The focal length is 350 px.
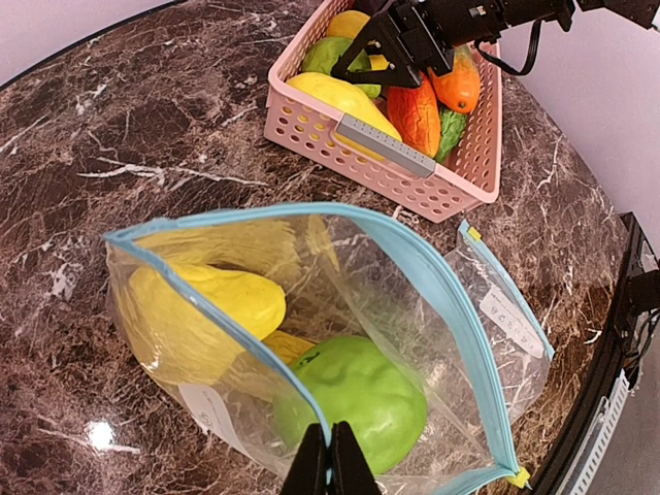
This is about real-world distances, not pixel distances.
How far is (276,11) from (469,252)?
14.73 inches

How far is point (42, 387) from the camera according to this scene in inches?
7.71

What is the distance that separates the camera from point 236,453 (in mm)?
226

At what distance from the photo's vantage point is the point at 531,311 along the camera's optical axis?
1.120ft

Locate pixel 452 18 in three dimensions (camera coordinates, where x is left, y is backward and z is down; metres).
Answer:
(-0.100, -0.217, -0.176)

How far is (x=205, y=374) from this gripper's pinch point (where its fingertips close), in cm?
10.9

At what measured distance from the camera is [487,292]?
0.30m

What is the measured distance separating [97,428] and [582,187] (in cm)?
70.1

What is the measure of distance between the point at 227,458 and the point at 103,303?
0.15 meters

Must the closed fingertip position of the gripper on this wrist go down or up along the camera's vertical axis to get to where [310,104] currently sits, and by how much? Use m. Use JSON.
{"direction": "up", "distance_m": 0.157}

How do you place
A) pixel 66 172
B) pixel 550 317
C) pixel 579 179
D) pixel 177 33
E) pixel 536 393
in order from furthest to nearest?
pixel 579 179 → pixel 550 317 → pixel 177 33 → pixel 536 393 → pixel 66 172

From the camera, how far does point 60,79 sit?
27.1 cm

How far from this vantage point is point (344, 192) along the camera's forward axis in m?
0.32

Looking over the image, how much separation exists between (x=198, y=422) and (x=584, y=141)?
731mm

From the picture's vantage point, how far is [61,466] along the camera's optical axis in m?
0.18

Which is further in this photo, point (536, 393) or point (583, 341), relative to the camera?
point (583, 341)

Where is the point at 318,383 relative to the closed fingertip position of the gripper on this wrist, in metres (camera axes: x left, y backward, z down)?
(0.004, -0.072, 0.011)

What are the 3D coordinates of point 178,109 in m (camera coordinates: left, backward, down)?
(0.135, -0.300, -0.132)

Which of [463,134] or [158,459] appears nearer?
[158,459]

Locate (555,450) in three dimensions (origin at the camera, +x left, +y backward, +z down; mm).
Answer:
(-276, -306, 237)

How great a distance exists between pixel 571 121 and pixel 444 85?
0.39 meters

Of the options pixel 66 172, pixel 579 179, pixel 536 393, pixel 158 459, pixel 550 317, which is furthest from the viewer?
pixel 579 179

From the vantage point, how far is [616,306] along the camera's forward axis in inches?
16.30

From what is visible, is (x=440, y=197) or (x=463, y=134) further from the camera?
(x=463, y=134)

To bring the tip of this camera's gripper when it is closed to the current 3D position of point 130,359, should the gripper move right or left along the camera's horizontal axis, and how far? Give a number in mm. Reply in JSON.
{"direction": "left", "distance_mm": 142}

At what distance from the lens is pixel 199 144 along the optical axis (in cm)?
29.5

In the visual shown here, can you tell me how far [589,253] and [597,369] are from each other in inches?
6.81
